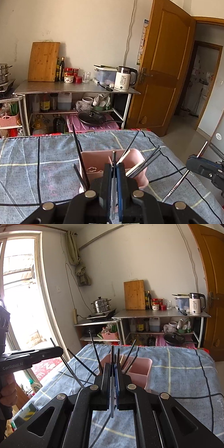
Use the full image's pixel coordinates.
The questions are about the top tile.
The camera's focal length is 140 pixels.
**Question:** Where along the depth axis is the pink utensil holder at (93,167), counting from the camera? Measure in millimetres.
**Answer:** 299

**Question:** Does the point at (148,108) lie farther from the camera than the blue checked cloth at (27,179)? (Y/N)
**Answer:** Y.

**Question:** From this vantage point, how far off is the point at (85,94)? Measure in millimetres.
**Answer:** 1642

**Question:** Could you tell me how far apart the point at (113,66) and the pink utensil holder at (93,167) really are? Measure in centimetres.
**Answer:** 149.7

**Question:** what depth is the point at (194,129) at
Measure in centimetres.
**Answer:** 265.3

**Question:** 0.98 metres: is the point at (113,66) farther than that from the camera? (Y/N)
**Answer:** Y.

